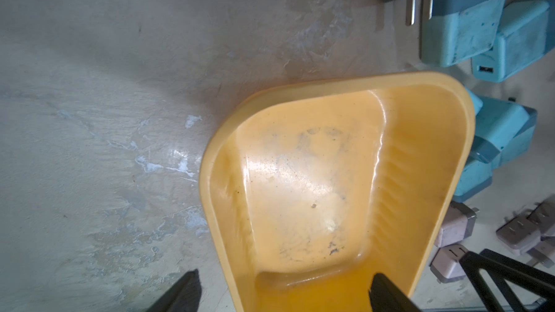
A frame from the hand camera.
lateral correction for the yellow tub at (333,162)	Right.
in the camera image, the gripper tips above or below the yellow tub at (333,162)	Below.
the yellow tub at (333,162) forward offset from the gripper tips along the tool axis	0.108 metres.
